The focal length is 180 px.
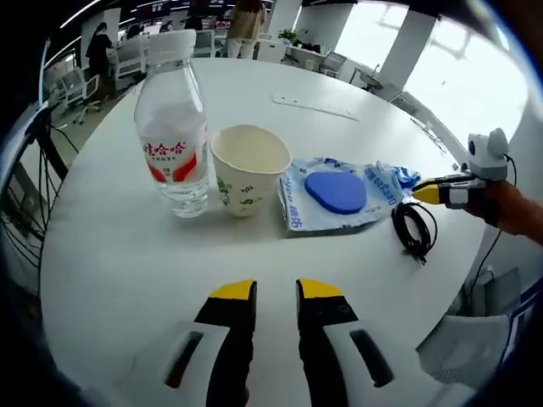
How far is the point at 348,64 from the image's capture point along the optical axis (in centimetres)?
226.7

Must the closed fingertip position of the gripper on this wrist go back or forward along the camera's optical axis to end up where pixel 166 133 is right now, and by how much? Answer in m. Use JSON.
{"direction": "back", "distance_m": 0.030}

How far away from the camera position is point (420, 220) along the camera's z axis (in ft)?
0.888

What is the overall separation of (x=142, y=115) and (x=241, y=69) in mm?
654

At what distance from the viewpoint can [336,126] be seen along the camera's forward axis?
40.1cm

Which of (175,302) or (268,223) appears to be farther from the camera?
(268,223)

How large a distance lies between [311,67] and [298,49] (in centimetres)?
43.1

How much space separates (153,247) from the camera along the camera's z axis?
152 millimetres

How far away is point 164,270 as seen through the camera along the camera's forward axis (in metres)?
0.143

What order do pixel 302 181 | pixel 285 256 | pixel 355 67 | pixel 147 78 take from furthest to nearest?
pixel 355 67, pixel 302 181, pixel 285 256, pixel 147 78

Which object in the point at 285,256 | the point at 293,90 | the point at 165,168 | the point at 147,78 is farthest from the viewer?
the point at 293,90

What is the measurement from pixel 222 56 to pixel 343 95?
2372 millimetres

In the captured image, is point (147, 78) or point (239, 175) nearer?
point (147, 78)

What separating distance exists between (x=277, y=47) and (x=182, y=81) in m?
3.185

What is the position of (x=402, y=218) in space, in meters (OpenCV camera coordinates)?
(0.218, 0.028, 0.255)

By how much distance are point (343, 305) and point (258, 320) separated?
0.098 metres

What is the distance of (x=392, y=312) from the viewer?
0.165 meters

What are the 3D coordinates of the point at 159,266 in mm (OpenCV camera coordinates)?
(-117, 64, 143)

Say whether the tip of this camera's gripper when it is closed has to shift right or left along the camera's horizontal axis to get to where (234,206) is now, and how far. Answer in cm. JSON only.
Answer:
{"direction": "left", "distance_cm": 4.1}

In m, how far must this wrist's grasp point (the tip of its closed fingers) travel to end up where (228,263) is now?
0.062

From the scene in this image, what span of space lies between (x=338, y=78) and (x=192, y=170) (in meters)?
3.367

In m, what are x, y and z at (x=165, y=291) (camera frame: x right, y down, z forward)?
(-0.106, 0.085, 0.132)

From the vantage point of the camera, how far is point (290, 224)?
19.5 centimetres

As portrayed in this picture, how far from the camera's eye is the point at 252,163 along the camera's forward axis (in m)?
0.185

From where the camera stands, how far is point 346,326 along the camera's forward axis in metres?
0.061

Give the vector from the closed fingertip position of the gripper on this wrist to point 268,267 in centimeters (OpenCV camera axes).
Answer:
(-0.6, 1.6, 4.9)

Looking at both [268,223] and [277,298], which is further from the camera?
[268,223]
